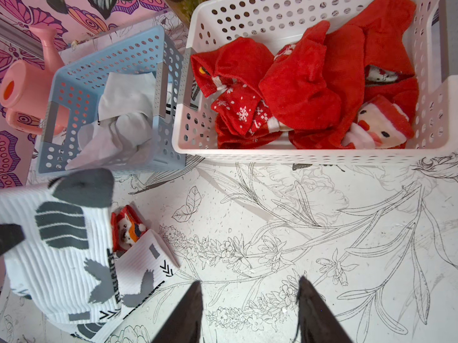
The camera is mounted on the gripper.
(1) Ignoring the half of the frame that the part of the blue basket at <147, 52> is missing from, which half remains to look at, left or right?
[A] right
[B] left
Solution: B
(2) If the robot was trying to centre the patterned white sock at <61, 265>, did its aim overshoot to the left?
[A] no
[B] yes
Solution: A
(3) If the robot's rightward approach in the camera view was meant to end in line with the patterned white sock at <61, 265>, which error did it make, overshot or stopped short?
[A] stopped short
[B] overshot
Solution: B
